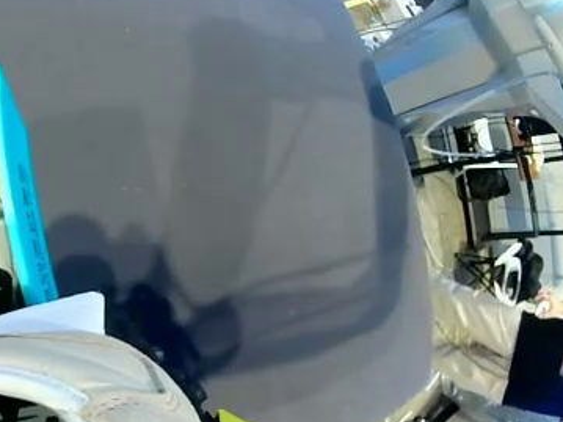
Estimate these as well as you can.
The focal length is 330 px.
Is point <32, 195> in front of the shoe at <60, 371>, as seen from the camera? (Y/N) N.
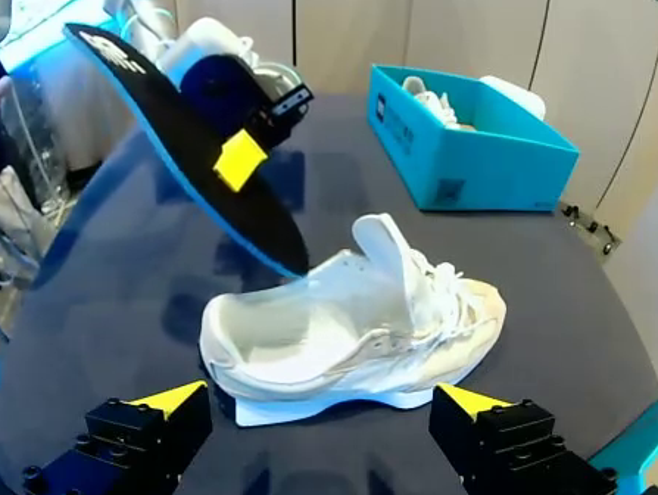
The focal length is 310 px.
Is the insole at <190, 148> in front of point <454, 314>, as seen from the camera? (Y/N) Y.
